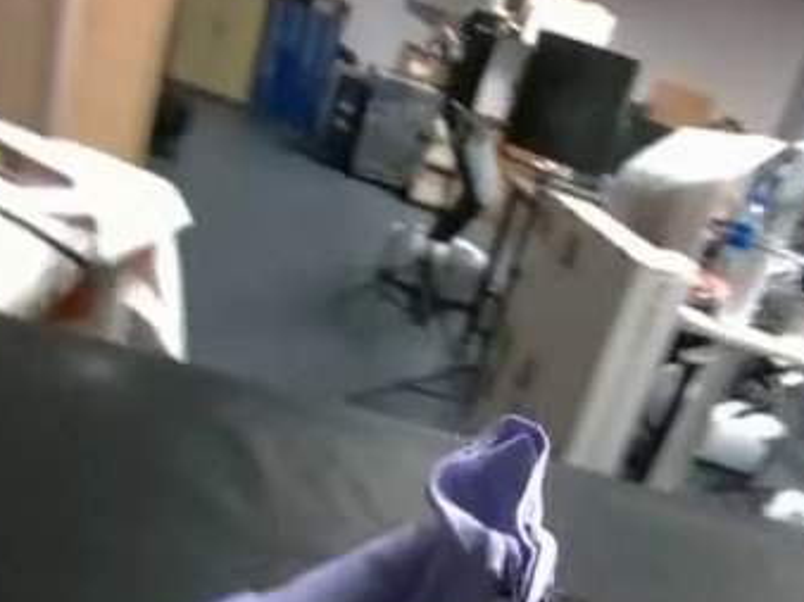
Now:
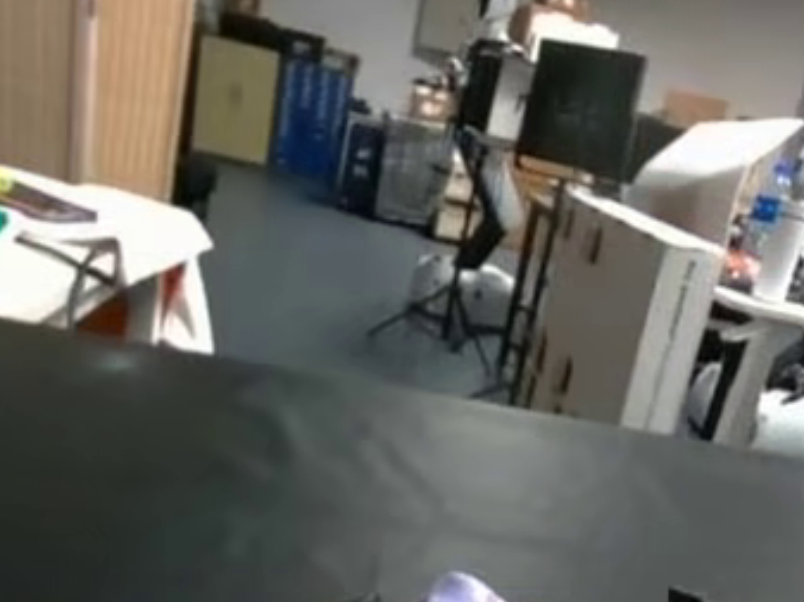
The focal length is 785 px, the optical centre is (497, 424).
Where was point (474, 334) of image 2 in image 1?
[441, 308]
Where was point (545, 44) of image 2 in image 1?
[543, 33]
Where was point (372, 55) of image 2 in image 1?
[364, 4]
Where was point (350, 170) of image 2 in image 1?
[331, 121]
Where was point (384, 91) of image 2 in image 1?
[373, 44]
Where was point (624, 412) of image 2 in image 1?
[581, 419]
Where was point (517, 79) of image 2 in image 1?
[510, 61]
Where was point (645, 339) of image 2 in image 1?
[609, 351]
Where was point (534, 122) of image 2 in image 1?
[523, 112]
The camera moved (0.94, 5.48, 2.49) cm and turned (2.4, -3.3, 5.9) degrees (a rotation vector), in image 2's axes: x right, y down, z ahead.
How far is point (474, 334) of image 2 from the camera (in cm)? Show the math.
Same point in image 1: (441, 308)
Lens distortion: small
Corrected for the turn = (441, 308) rotated by (-2.4, 3.3, -5.9) degrees = (477, 346)
Disparity in y = 346 - 334 = 12 px
Pixels from centre = 346 - 424 = -78 px
Depth = (focal length × move down - pixels from centre × move ahead) / disparity = (785 × 5.48 - (-78) × 2.49) / 12 = (4301.8 - (-194.22)) / 12 = 4496.02 / 12 = 374.7 cm
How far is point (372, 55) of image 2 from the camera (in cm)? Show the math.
Same point in image 1: (364, 4)
Lens distortion: small
Corrected for the turn = (364, 4) rotated by (-2.4, 3.3, -5.9) degrees = (373, 62)
Disparity in y = 62 - 55 = 7 px, too small to triangulate
Estimated depth ≈ 670.1 cm
